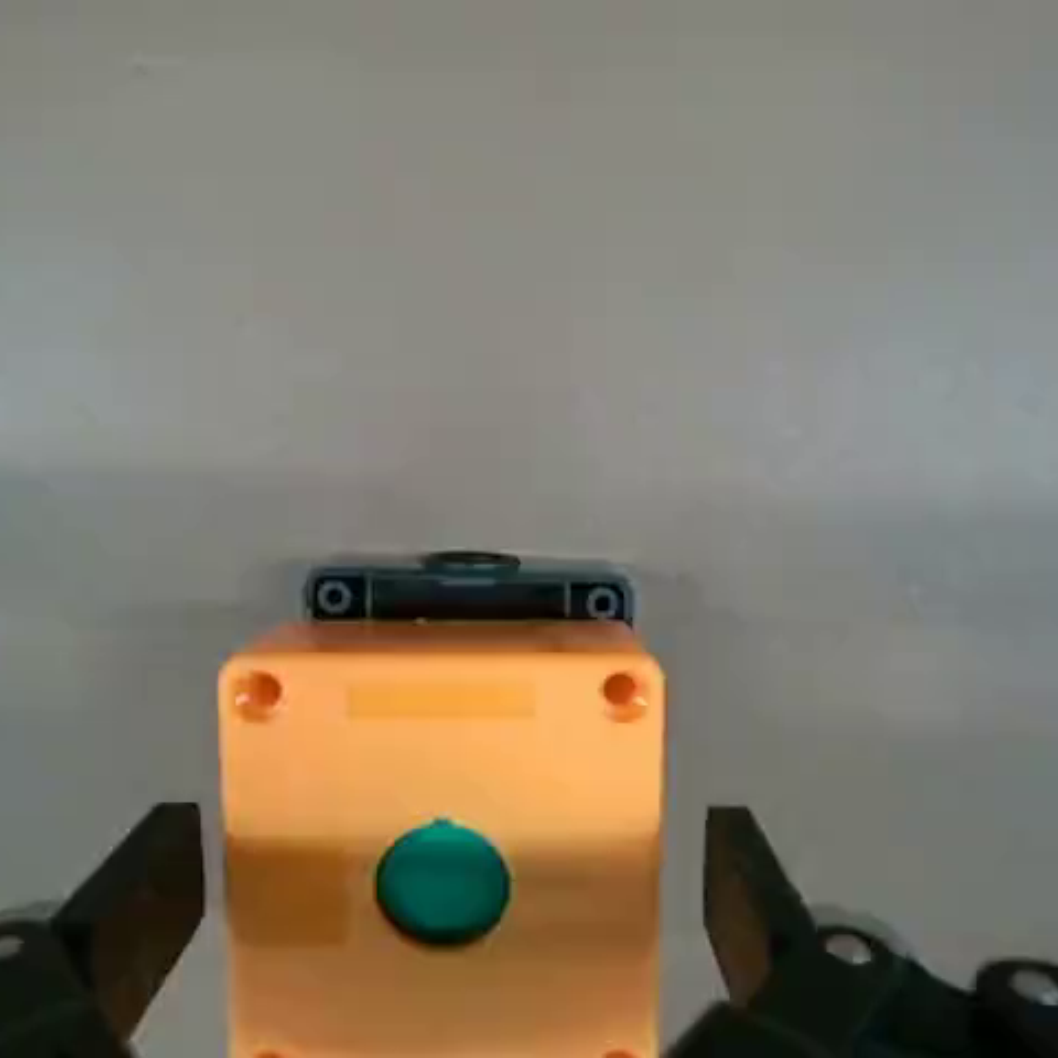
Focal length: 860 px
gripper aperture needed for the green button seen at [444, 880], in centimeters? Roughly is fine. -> I'd estimate 2 centimeters.
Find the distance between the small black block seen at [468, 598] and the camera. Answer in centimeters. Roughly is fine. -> Maybe 18 centimeters.
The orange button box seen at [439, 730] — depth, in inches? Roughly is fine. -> It's roughly 5 inches from the lens.
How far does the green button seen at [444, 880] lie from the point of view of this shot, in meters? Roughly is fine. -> That's 0.13 meters.
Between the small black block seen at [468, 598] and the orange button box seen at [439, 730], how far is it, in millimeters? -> approx 52 millimeters
